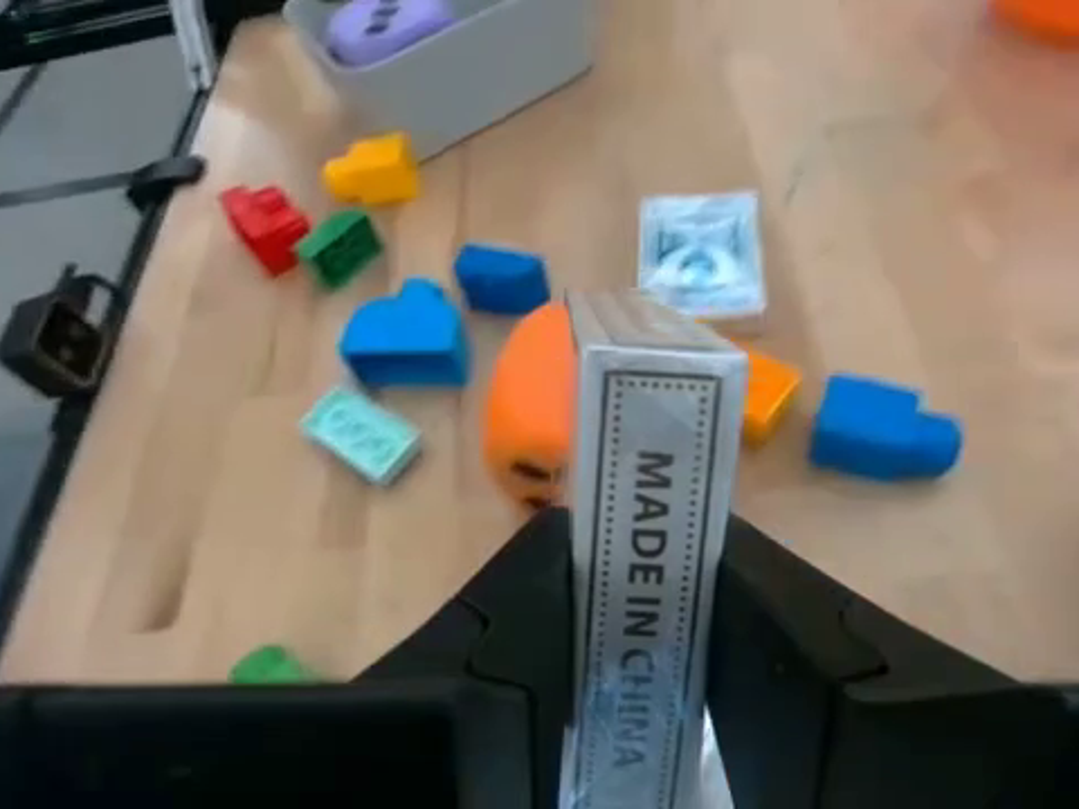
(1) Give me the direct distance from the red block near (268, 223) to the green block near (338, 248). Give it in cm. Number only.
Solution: 5.4
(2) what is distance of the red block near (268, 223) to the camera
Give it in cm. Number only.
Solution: 45.8
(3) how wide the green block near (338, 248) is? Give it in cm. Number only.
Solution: 4.6
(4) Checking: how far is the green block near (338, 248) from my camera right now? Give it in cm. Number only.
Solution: 44.5
